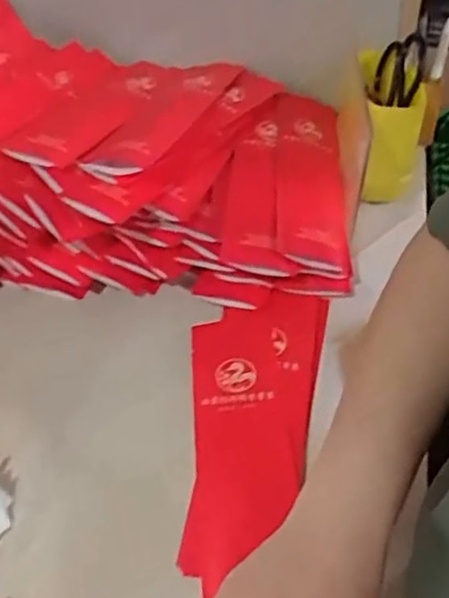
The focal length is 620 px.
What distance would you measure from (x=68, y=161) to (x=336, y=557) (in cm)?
43.0

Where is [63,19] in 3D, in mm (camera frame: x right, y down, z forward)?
(-197, -343, 757)

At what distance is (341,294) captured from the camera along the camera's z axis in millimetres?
592

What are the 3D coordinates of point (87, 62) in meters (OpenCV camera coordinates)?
(-0.162, -0.278, 0.726)

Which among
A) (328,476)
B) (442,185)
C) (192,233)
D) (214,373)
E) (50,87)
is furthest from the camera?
(442,185)

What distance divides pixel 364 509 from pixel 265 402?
0.166m

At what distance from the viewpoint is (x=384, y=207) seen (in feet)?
2.248

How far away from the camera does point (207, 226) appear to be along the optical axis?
1.932 ft

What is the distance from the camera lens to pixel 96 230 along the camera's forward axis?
1.920ft

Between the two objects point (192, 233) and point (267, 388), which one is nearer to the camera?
point (267, 388)

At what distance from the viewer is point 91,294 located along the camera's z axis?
0.617 m

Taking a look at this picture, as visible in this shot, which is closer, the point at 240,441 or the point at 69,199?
the point at 240,441

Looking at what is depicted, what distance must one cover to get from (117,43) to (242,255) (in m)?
0.430

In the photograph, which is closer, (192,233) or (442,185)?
(192,233)

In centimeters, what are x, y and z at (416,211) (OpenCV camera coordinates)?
(21.2, -9.6, 68.2)

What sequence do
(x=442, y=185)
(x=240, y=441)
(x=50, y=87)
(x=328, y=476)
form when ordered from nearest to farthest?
1. (x=328, y=476)
2. (x=240, y=441)
3. (x=50, y=87)
4. (x=442, y=185)

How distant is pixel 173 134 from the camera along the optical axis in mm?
609

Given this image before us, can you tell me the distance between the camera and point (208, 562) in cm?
41.6

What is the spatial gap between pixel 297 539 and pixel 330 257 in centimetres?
30.1

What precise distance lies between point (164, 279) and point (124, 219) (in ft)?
0.248

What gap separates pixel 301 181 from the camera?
0.650 meters

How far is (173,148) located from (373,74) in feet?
0.838

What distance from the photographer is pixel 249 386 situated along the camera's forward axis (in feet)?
1.705
